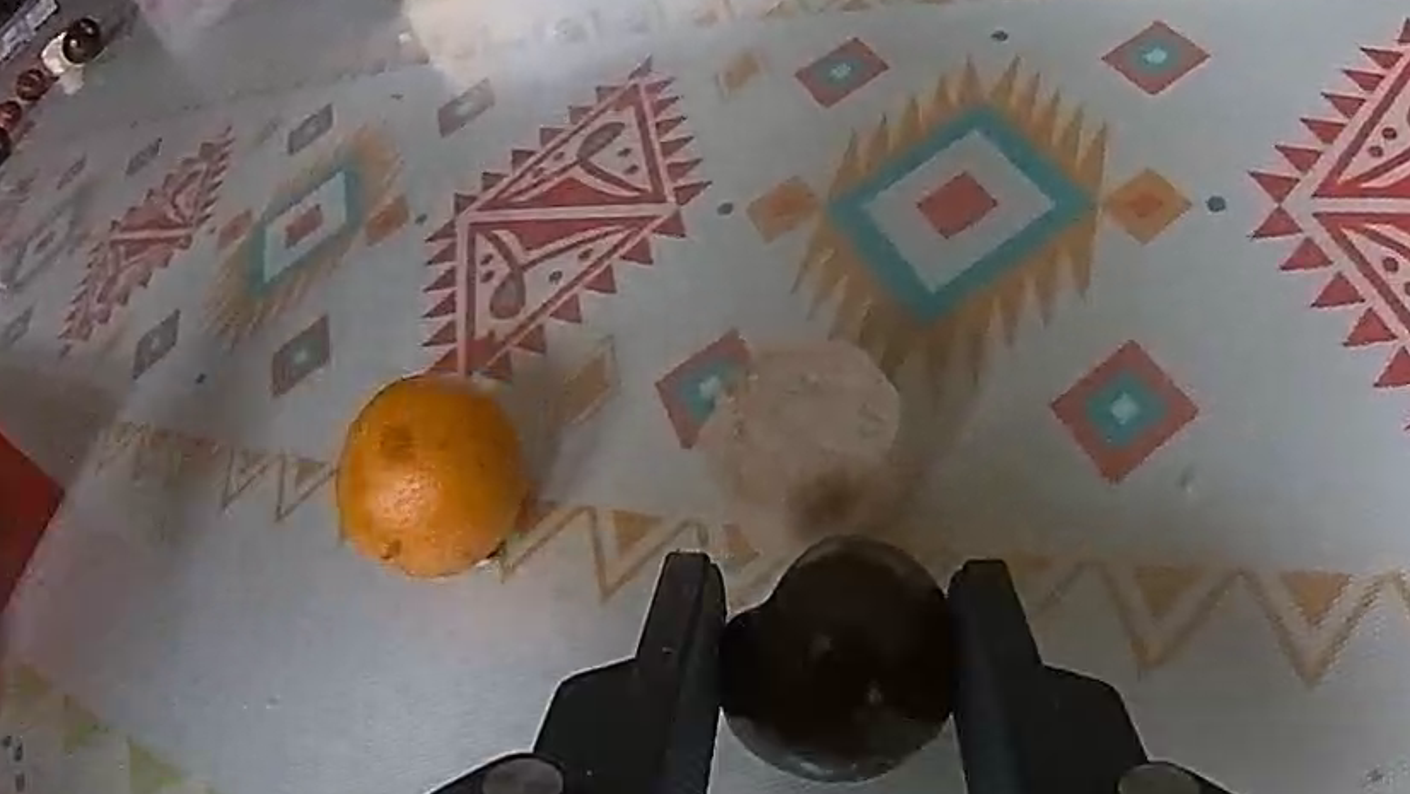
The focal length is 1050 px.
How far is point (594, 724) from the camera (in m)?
0.086
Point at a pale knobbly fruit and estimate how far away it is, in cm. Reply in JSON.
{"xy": [803, 424], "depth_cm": 14.7}
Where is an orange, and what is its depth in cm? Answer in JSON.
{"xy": [427, 449], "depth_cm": 15.6}
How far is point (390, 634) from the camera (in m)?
0.166
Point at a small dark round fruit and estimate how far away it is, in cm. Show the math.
Location: (837, 659)
Endpoints: (754, 754), (935, 582)
Size in pixels = √((935 - 754)² + (754 - 582)²) = 250 px
Actual size ≈ 2.8 cm
Depth = focal length × actual size / size in pixels = 1050 × 2.8 / 250 = 11.8 cm
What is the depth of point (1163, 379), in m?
0.156
